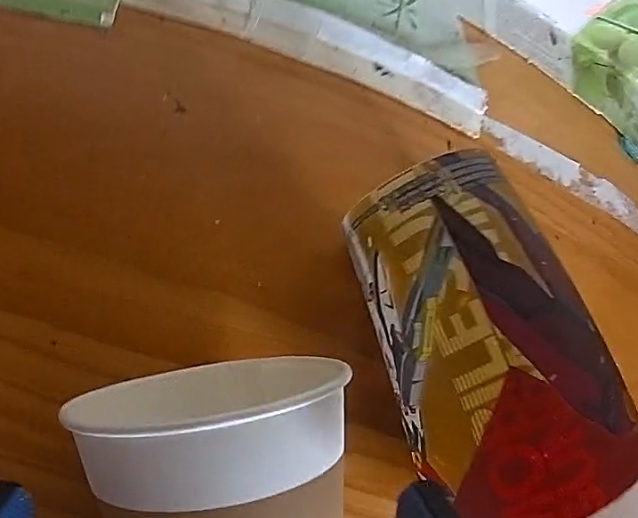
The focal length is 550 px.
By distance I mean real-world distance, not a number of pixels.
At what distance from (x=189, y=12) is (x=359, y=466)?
176 millimetres

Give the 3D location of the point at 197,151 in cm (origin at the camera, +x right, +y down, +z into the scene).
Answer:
(-4.0, -3.7, 17.9)

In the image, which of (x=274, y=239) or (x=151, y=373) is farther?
(x=274, y=239)

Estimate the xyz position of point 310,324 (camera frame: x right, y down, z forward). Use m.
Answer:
(-0.003, 0.021, 0.179)

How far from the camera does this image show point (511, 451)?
0.124 meters

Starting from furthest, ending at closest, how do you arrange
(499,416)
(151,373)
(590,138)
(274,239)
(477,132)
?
(590,138) → (477,132) → (274,239) → (151,373) → (499,416)

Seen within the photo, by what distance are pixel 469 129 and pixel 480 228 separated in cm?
9.7

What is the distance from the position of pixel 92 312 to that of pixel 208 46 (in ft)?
0.346

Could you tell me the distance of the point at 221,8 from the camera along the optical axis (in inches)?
7.68

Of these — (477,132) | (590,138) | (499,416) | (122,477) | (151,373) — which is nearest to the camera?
(122,477)

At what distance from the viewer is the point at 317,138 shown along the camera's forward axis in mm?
196

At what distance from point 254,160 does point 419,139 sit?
69 mm

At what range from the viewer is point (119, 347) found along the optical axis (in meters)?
0.157

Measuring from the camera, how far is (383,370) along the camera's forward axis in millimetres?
185

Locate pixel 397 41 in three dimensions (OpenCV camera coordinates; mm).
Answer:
(36, -93, 220)

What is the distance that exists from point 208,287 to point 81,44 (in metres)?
0.100

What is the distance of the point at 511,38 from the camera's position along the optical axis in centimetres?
24.9

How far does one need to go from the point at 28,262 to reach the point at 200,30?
0.105m

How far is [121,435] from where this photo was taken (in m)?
0.102

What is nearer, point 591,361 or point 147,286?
point 591,361

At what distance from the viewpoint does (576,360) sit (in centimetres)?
13.0

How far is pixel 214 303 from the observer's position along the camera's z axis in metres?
0.170

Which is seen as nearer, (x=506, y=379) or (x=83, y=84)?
(x=506, y=379)
